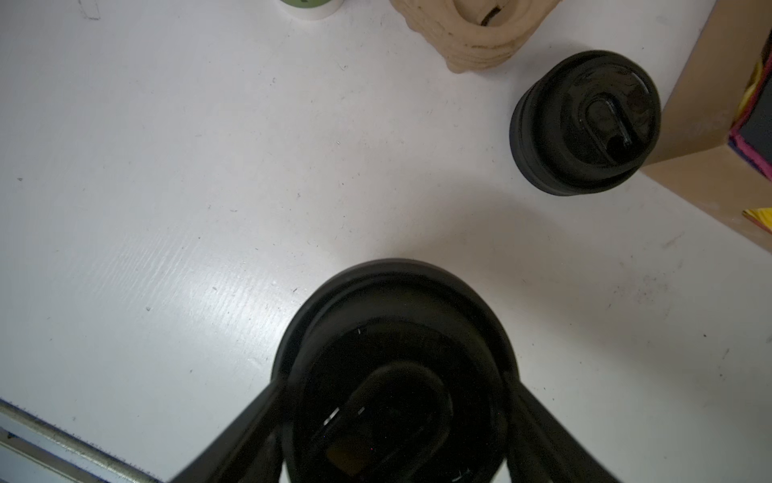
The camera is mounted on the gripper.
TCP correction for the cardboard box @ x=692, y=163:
8.2 inches to the right / 1.8 inches up
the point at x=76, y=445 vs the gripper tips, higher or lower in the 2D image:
lower
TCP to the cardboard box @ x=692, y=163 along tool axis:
4.9 inches
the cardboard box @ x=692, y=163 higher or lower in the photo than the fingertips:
higher
